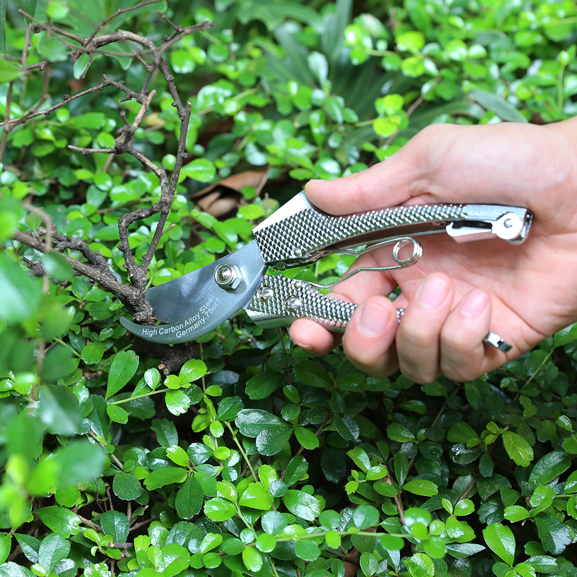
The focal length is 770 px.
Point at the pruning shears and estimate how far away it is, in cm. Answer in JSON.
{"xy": [305, 247], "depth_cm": 37.1}
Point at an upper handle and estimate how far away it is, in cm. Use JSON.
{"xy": [373, 226], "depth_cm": 36.3}
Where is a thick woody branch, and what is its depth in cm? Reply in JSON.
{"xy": [121, 147], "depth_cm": 33.0}
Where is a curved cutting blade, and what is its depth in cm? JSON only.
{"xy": [201, 299], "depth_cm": 36.4}
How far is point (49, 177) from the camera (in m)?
0.466
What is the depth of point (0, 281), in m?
0.250
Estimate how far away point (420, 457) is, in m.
0.369
